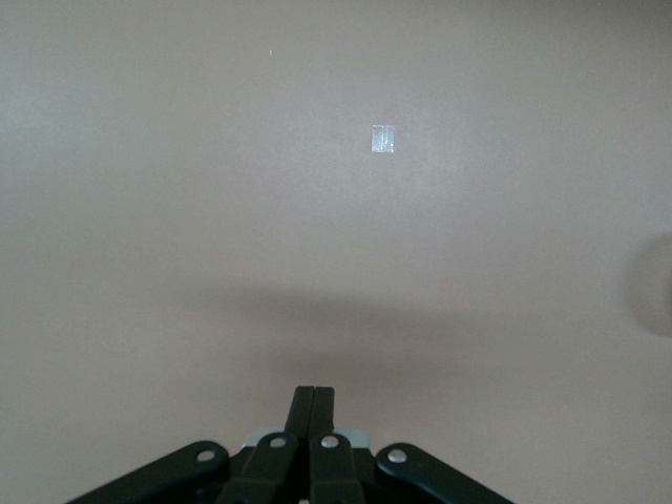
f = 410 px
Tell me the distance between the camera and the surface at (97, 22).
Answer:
Approx. 0.464 metres
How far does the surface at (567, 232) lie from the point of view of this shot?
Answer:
Approx. 0.452 metres
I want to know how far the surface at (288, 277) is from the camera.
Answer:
Approx. 0.477 metres
